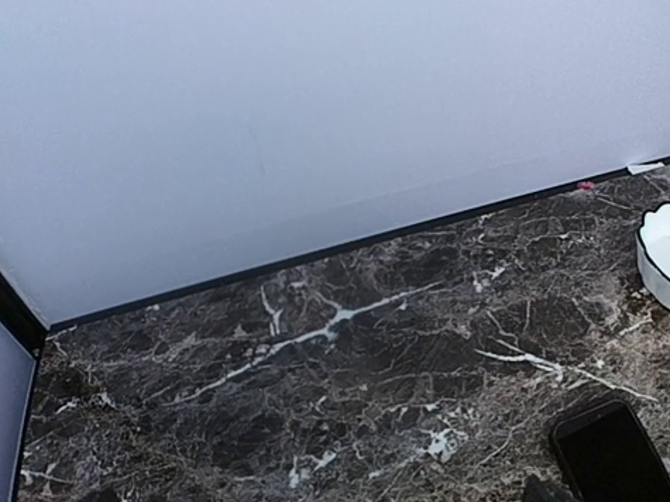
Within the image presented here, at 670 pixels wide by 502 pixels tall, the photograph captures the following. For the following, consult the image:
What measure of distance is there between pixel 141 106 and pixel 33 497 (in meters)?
0.387

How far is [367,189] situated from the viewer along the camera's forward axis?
1.721 feet

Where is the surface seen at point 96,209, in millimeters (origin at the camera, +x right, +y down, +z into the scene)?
(-250, -45, 467)

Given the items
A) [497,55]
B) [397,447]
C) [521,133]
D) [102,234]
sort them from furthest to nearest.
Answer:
[521,133] → [102,234] → [497,55] → [397,447]

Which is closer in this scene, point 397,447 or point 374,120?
point 397,447

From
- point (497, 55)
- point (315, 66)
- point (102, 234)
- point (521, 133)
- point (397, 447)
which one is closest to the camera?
point (397, 447)

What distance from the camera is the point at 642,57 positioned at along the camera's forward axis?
48.2 cm

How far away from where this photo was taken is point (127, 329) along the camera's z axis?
1.636 ft

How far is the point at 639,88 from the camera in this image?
0.509m

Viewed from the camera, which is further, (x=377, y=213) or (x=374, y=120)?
(x=377, y=213)

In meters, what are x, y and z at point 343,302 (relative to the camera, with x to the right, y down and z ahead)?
(0.008, 0.051, 0.478)

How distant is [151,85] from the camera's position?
40.4cm

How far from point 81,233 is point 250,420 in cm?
27.7

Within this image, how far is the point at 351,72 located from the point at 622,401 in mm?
376

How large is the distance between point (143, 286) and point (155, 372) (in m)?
0.132

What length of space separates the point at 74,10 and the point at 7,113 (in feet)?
0.404

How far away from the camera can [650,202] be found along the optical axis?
506 millimetres

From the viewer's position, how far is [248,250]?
541mm

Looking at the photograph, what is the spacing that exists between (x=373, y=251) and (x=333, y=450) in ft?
0.756

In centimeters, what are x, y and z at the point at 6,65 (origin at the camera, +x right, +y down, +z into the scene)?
(-29.9, -17.4, 35.1)

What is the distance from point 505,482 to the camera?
0.318 metres

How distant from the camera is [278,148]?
47.2 cm

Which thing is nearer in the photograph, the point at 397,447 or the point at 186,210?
the point at 397,447
